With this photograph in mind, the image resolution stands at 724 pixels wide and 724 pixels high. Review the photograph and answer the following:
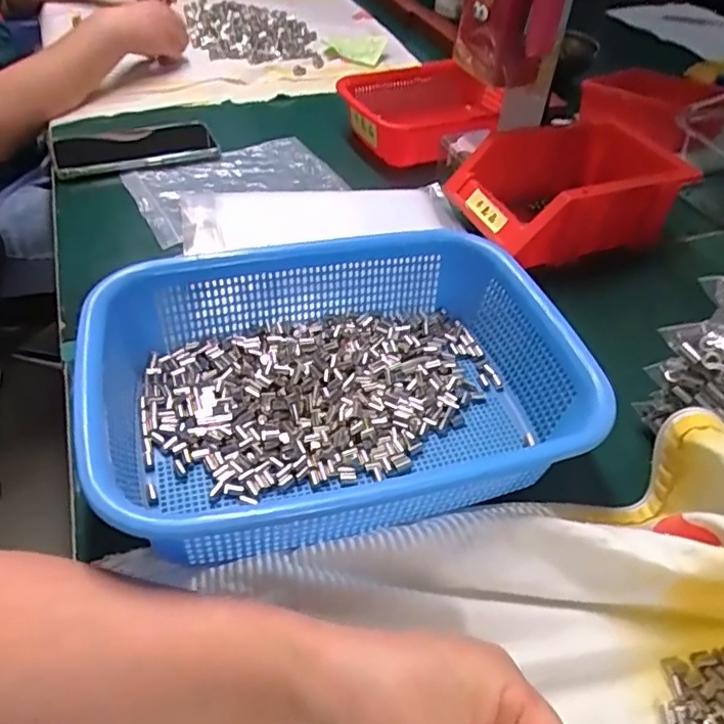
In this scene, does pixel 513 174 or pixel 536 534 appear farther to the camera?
pixel 513 174

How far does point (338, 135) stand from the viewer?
0.69 metres

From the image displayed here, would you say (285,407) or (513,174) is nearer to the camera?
(285,407)

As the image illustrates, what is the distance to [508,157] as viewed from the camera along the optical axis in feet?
1.87

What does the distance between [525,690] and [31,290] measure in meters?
0.91

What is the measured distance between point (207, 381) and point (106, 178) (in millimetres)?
331

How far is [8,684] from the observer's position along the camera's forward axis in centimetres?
23.1

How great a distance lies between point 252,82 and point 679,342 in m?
0.67

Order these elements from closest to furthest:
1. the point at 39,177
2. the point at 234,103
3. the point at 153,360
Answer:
1. the point at 153,360
2. the point at 234,103
3. the point at 39,177

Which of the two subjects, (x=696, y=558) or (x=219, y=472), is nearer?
(x=696, y=558)

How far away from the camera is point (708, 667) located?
305 mm

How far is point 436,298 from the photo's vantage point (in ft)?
1.54

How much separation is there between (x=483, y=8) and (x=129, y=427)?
43.5 cm

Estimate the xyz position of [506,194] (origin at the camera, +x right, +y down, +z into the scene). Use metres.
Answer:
(0.145, -0.168, 0.599)

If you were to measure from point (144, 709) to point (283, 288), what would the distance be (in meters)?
0.27

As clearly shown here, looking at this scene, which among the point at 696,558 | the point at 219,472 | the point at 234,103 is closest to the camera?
the point at 696,558

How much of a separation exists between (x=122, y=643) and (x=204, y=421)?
0.16 meters

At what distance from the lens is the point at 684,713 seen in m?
0.29

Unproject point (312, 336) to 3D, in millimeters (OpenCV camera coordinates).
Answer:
(-36, -18, 429)

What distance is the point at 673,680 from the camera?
0.30 m

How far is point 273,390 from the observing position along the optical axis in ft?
1.28

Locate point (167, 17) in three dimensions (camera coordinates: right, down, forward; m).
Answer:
(-0.256, -0.452, 0.783)

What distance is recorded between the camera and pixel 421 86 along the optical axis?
2.474 ft
